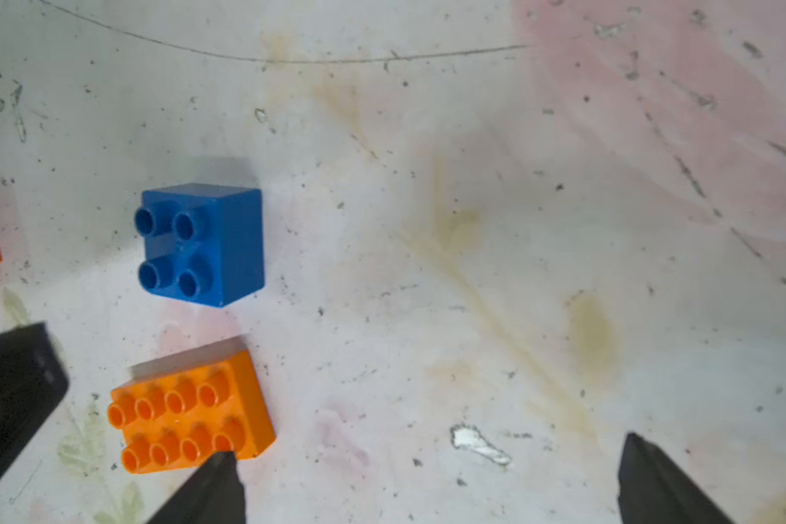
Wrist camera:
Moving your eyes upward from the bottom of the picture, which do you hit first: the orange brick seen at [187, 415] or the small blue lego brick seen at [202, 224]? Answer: the orange brick
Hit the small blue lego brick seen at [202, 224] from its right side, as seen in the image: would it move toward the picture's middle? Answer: no
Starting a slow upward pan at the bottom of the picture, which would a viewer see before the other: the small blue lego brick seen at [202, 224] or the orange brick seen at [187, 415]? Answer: the orange brick
